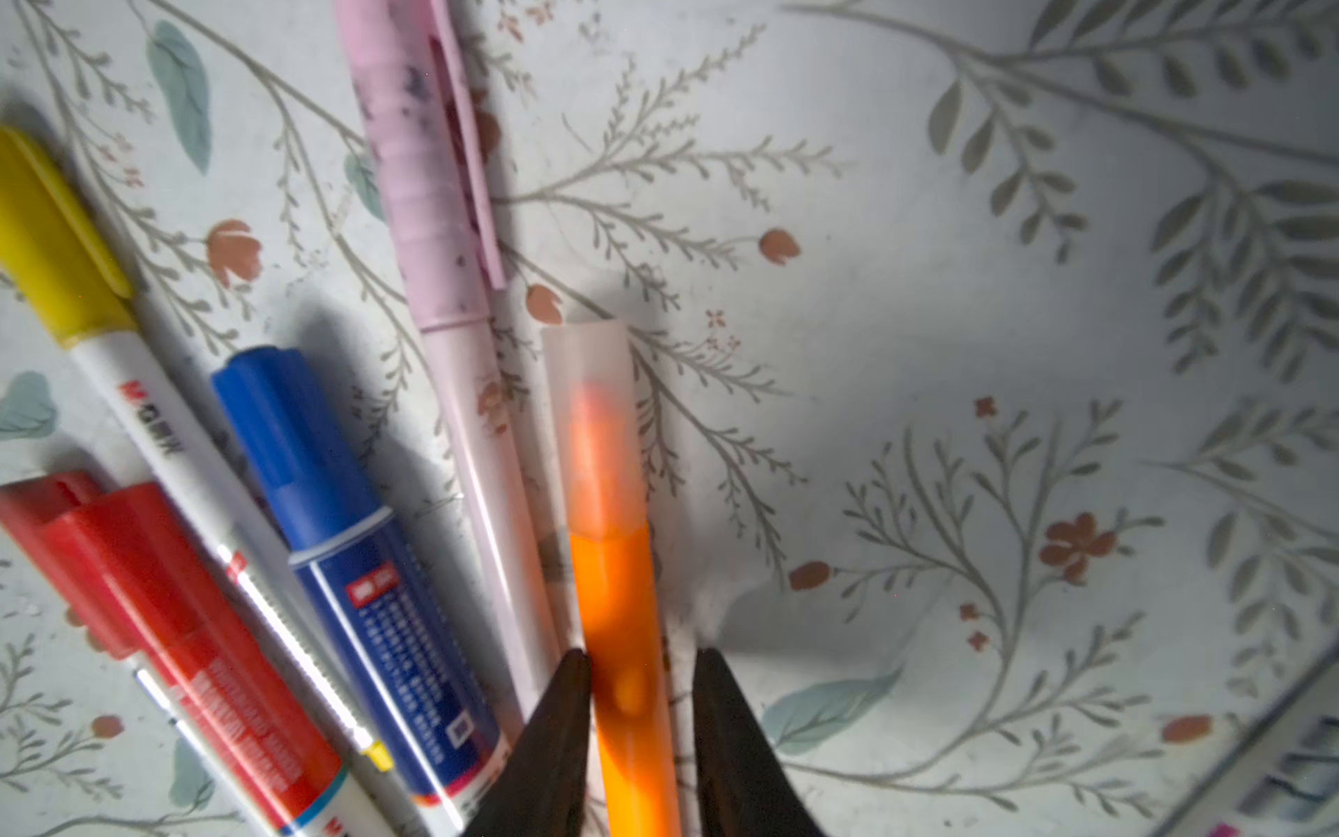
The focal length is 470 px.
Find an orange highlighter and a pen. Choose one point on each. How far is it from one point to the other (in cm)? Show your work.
Orange highlighter: at (593, 460), depth ~ 8.3 cm
Pen: at (420, 190), depth ~ 7.7 cm
Gap across the image ~ 5.0 cm
Depth gap = 8.3 - 7.7 = 0.6 cm
Distance = sqrt(gap across the image**2 + depth gap**2) = sqrt(5.0**2 + 0.6**2) = 5.0 cm
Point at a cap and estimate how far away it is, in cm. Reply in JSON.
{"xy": [314, 480], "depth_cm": 8.5}
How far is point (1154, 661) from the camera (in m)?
0.094
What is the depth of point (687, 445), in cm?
9.3
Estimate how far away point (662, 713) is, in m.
0.094
